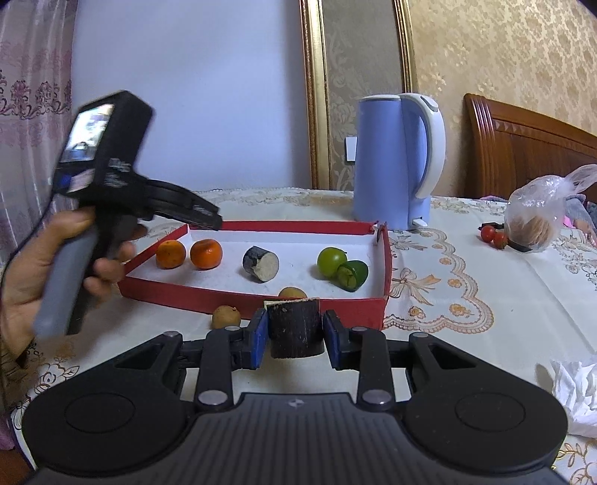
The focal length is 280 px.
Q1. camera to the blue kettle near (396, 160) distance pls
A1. About 0.421 m from the camera.

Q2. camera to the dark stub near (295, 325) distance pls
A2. About 0.123 m from the camera.

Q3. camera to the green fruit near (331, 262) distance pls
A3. About 0.313 m from the camera.

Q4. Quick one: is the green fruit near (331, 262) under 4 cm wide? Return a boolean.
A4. True

